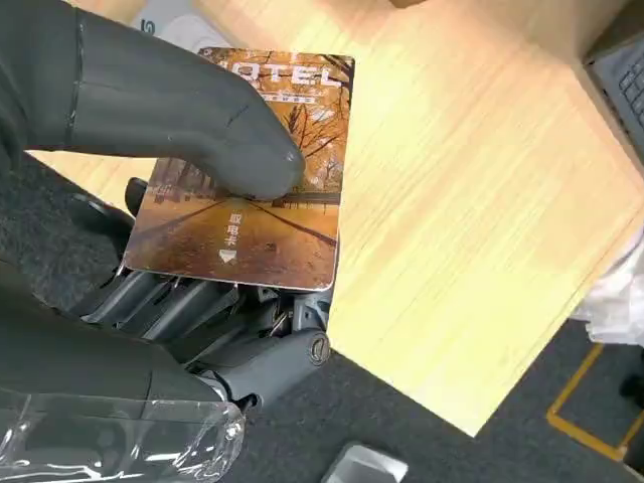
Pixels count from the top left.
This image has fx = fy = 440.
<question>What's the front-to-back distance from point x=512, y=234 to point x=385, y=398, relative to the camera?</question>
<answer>97.3 cm</answer>
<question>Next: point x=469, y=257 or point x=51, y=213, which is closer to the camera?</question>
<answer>point x=469, y=257</answer>
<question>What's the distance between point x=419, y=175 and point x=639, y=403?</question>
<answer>214.8 cm</answer>
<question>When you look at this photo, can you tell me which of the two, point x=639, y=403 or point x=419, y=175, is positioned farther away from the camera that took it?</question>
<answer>point x=639, y=403</answer>
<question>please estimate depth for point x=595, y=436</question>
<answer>194.1 cm</answer>
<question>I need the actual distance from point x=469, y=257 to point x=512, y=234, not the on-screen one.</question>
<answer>5.5 cm</answer>
